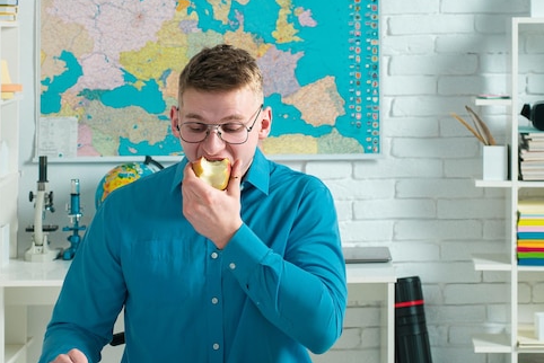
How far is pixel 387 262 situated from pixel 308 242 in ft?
4.88

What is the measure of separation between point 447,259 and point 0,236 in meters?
1.62

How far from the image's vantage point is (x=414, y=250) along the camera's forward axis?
3.71 metres

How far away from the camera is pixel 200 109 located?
1906 mm

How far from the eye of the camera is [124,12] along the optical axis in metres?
3.62

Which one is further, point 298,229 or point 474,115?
point 474,115

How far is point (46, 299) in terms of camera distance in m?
3.23

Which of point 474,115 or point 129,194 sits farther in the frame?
point 474,115

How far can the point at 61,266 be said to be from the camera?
11.1 ft

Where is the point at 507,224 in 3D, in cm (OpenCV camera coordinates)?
(86, 16, 362)

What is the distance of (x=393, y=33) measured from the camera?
12.0 ft

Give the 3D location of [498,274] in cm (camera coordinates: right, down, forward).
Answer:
(85, 35, 372)

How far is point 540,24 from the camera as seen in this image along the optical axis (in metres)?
3.53

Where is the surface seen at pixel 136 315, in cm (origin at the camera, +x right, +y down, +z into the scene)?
(-28, 27, 202)

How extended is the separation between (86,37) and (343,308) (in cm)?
202

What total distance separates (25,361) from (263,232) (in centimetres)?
188

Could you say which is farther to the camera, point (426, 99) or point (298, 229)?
point (426, 99)

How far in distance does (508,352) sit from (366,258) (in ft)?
1.97

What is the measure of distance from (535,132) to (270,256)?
6.10 ft

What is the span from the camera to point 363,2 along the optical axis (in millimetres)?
3615

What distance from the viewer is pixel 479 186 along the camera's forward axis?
3.46 m
